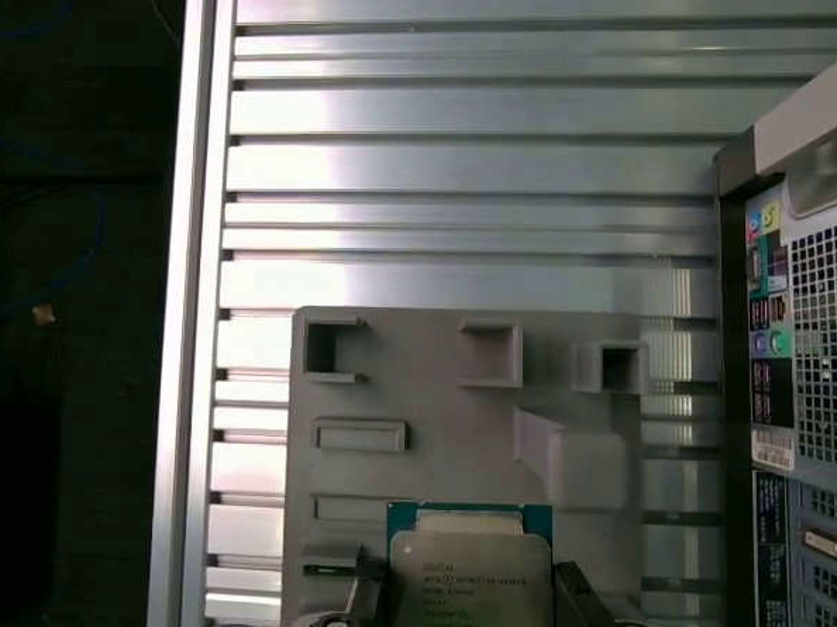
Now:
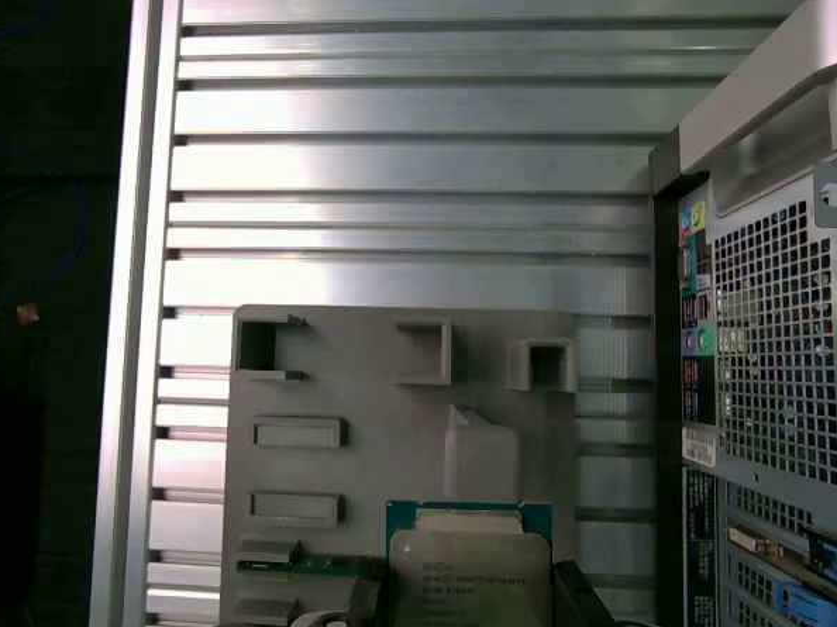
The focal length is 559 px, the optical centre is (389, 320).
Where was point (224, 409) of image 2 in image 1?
[283, 411]
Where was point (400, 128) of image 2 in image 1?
[459, 129]
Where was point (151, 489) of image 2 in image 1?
[209, 493]
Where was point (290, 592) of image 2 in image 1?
hidden
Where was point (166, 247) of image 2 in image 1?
[222, 248]
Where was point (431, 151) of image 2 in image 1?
[491, 152]
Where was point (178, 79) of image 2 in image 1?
[232, 79]
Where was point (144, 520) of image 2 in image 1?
[202, 524]
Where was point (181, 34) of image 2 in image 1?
[235, 34]
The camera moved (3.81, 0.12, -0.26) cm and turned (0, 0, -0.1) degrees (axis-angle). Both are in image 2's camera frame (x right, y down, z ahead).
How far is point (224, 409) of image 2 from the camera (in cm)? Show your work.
Same point in image 1: (283, 411)
Lens distortion: small
With the camera's turn undone = (283, 411) rotated by (0, 0, 0.1) degrees = (283, 411)
Shift in x = 283 - 224 = 59 px
Pixels from centre = 283 - 389 = -106 px
Depth = (focal length * move right - pixels from centre * move ahead) / shift = (559 * 3.81 - (-106) * (-0.26)) / 59 = (2129.79 - 27.56) / 59 = 2102.23 / 59 = 35.6 cm
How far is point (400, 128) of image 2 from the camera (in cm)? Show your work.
Same point in image 1: (459, 129)
Lens distortion: small
With the camera's turn undone = (459, 129) rotated by (0, 0, 0.1) degrees = (459, 129)
Shift in x = 459 - 400 = 59 px
Pixels from centre = 459 - 389 = 70 px
Depth = (focal length * move right - pixels from centre * move ahead) / shift = (559 * 3.81 - 70 * (-0.26)) / 59 = (2129.79 - (-18.2)) / 59 = 2147.99 / 59 = 36.4 cm
